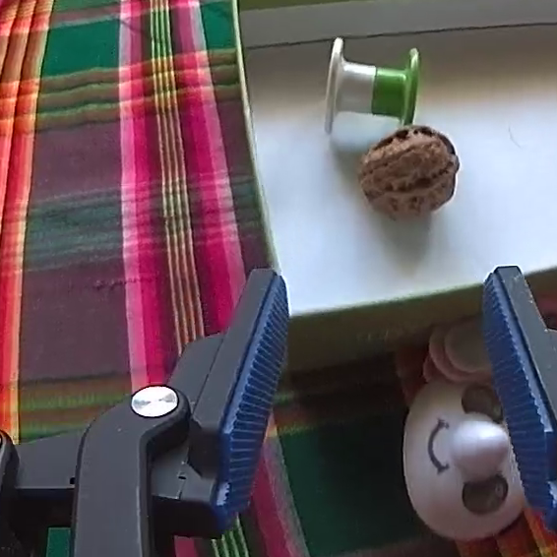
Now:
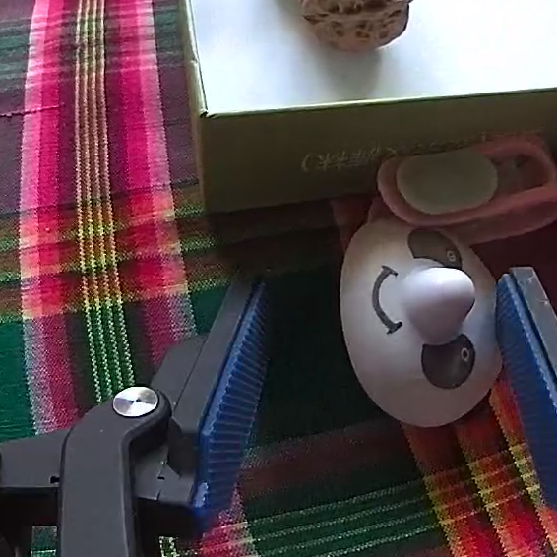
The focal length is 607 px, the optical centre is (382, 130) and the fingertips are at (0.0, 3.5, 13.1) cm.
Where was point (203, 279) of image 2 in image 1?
[289, 425]
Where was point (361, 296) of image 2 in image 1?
[419, 444]
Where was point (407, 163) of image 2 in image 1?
[454, 331]
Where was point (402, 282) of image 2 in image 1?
[452, 434]
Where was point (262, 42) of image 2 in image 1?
[328, 214]
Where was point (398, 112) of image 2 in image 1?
[445, 297]
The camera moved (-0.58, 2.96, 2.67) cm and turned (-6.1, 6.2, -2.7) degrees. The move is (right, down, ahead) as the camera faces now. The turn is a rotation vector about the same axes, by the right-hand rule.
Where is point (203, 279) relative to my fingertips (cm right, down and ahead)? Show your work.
Match in image 1: (289, 425)
Lens distortion: too large to triangulate
Depth by eye ≈ 12.6 cm
Right of the camera ≈ -3.9 cm
Down from the camera ≈ 3.3 cm
From the fingertips = (right, down, depth) - fingertips = (-3.9, 3.3, 12.6) - (0.0, 3.5, 13.1) = (-3.9, -0.2, -0.5) cm
Between the fingers? maybe
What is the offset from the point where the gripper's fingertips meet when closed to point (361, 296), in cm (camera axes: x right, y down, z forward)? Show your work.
Match in image 1: (419, 444)
Lens distortion: too large to triangulate
Depth by eye ≈ 11.1 cm
Right of the camera = (x - centre x) * depth / focal length = (361 - 382) * 11.1 / 607 = -0.4 cm
Down from the camera = (y - centre y) * depth / focal length = (296 - 130) * 11.1 / 607 = 3.0 cm
From the fingertips = (right, down, depth) - fingertips = (-0.4, 3.0, 11.1) - (0.0, 3.5, 13.1) = (-0.4, -0.5, -2.0) cm
Between the fingers? yes
